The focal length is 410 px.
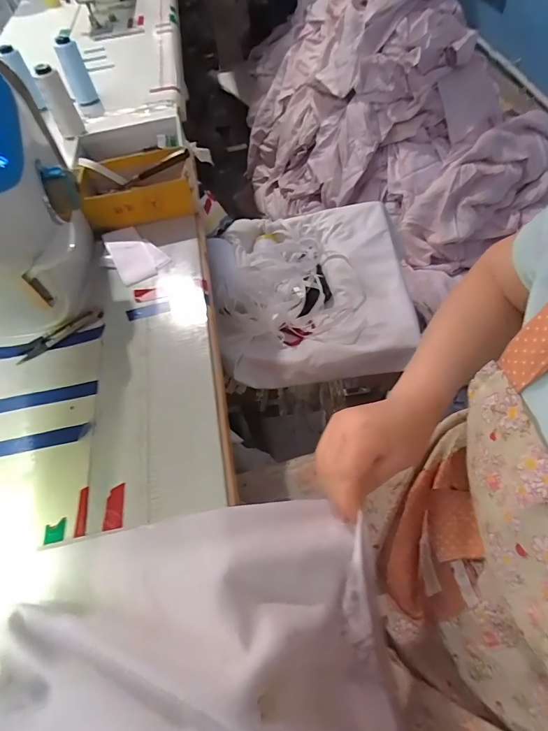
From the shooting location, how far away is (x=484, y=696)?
1.119ft

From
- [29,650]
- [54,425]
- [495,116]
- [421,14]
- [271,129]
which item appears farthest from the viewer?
[271,129]

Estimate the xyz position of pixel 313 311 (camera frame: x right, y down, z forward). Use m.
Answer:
(0.071, -0.098, 0.736)

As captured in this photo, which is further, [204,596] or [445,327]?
[445,327]

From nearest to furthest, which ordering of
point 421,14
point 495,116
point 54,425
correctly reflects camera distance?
1. point 54,425
2. point 421,14
3. point 495,116

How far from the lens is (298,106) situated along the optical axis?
136.6 centimetres

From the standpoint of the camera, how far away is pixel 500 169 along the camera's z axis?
1209 millimetres

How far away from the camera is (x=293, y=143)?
1.380m

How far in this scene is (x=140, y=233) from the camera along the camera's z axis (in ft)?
1.771

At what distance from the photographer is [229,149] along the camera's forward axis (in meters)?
2.135

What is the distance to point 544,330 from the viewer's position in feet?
0.842

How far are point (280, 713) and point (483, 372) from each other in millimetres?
274

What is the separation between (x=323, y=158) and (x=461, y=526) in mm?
1255

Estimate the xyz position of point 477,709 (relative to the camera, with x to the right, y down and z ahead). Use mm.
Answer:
(174, 295, 349)

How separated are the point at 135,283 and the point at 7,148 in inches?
6.96

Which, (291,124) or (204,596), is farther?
(291,124)

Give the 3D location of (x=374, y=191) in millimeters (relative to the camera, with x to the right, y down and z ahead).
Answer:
(314, -546, 1272)

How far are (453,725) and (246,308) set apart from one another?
0.618 meters

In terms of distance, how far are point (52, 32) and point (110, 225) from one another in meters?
1.174

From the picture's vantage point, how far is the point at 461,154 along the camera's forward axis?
1176mm

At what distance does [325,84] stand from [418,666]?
1.368 metres

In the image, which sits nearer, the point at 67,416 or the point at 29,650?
the point at 29,650

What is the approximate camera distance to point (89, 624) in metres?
0.286
